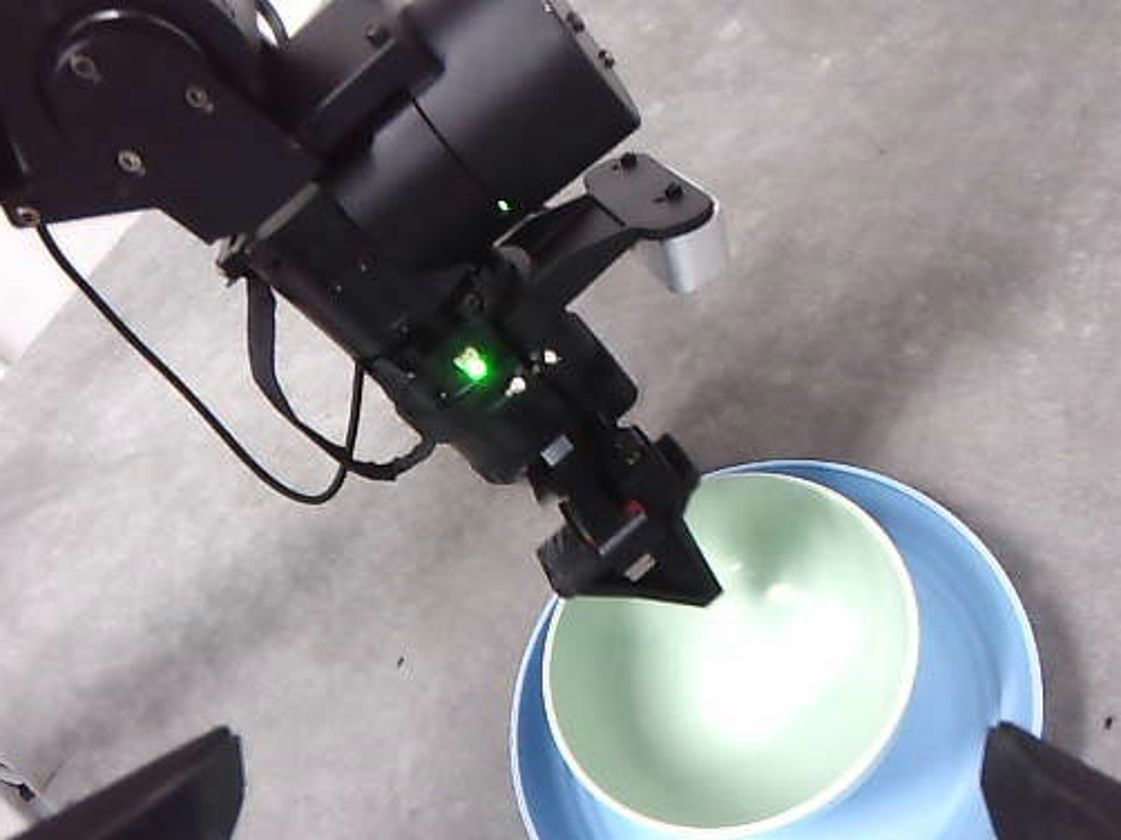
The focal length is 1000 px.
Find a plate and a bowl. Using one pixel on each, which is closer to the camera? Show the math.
Plate: pixel (952, 832), depth ≈ 33.5 cm
Bowl: pixel (740, 678), depth ≈ 39.6 cm
Compare the depths: 33.5 < 39.6
Closer to the camera: plate
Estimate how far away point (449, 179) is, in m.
0.245
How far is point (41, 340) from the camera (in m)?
0.755
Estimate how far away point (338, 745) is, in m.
0.462
